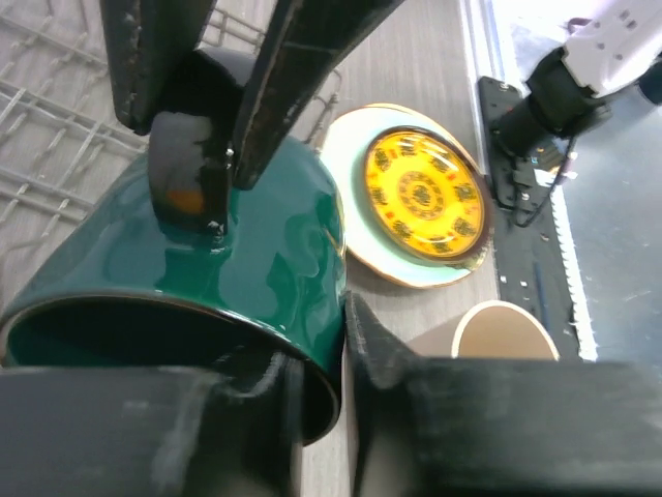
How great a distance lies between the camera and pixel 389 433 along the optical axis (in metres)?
0.05

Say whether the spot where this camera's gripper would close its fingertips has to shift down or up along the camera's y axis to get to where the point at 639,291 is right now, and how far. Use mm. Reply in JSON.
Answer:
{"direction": "down", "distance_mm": 35}

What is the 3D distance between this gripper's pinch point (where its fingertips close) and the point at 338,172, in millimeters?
244

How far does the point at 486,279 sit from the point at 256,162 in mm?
407

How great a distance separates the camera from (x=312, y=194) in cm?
12.6

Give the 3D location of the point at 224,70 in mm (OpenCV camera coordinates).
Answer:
(-22, -36, 81)

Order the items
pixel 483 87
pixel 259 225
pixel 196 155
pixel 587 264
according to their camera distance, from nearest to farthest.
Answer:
pixel 196 155
pixel 259 225
pixel 587 264
pixel 483 87

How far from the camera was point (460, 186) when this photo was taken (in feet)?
1.42

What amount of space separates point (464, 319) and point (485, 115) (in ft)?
1.21

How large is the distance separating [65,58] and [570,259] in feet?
1.88

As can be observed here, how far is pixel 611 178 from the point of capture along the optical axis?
0.60 metres

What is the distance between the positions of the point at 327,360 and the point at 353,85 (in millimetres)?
427

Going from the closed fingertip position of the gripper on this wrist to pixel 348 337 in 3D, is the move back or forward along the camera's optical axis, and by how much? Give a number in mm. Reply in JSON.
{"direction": "back", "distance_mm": 49}

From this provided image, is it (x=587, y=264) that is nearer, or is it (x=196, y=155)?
(x=196, y=155)

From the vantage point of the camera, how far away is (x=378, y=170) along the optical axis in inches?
15.51

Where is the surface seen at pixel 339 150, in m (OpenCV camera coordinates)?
(0.007, -0.094, 0.381)

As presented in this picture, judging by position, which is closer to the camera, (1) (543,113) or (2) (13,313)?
(2) (13,313)

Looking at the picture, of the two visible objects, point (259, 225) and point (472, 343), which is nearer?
point (259, 225)

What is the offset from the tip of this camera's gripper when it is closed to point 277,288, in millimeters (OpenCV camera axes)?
(-9, -10, -55)

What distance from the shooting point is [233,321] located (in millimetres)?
85

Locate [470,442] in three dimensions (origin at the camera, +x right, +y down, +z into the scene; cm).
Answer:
(1.0, 1.5, 3.1)

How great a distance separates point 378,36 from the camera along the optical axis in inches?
20.17

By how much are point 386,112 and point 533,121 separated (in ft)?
0.59

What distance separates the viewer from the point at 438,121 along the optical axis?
0.50m

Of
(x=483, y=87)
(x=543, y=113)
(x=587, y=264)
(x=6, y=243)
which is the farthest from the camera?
(x=483, y=87)

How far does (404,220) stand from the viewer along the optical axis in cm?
38.8

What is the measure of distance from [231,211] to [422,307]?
1.060ft
